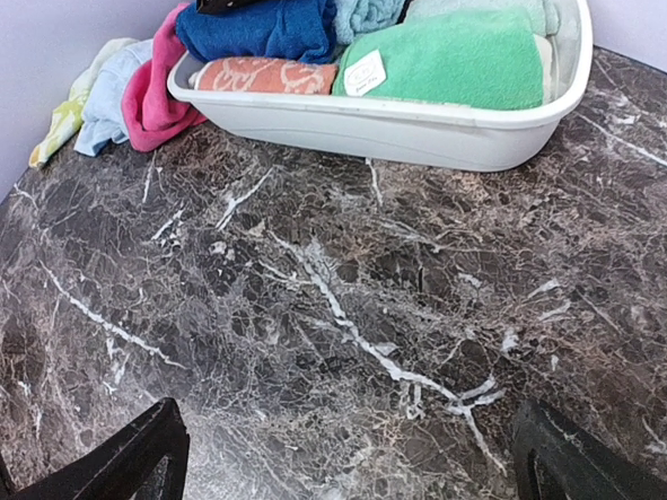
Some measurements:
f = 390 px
Gripper needs to face the pink towel near (154,116). What's the shift across and up/down? Answer: Left 19.5 centimeters, up 4.2 centimeters
How far should the hand move laterally to line up with the orange patterned towel near (274,76)? Answer: Left 6.1 centimeters
How far must the end effector travel sideways and vertically to aim directly at the green towel near (475,59)? Answer: Right 7.8 centimeters, up 9.0 centimeters
Based on the hand-eye camera, up or down to aim at the orange patterned towel near (274,76)? Answer: Up
Ignoring left-right and up-down, how far ahead of the fingers along the tool axis is the pink towel near (154,116)? Answer: About 29.4 centimeters
For this image, determine the depth of the green towel near (475,59). Answer: About 21.7 centimeters
